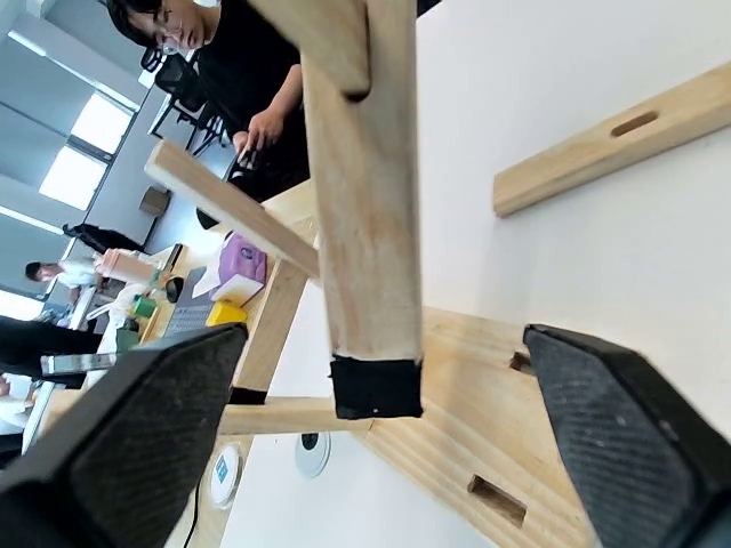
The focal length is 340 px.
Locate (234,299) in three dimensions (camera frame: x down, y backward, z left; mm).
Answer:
(-3, -677, 280)

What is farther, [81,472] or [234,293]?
[234,293]

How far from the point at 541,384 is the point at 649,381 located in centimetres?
3.0

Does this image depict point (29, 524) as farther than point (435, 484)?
No

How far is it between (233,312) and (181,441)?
64.1 cm

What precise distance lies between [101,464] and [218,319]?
2.159 feet

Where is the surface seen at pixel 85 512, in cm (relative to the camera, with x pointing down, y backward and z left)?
(2.9, -4.7, 4.0)

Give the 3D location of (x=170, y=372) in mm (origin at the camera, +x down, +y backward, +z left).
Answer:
(14, -66, 39)

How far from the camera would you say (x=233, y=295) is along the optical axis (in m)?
0.67

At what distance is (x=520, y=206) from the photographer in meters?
0.29

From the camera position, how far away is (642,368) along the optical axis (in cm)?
6.4

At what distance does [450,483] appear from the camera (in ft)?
0.67

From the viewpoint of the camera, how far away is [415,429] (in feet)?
0.77

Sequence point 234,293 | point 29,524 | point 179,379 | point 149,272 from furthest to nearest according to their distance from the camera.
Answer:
point 149,272
point 234,293
point 179,379
point 29,524

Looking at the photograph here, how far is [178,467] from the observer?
68 mm

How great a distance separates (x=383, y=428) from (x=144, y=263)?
108.9cm

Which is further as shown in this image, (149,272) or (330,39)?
(149,272)

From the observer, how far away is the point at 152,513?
6.0cm

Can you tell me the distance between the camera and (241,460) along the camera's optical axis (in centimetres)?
49.2

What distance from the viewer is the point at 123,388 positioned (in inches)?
2.26

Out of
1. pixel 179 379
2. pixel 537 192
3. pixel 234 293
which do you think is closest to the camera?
pixel 179 379

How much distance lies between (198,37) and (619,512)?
4.327ft

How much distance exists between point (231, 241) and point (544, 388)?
0.68 m
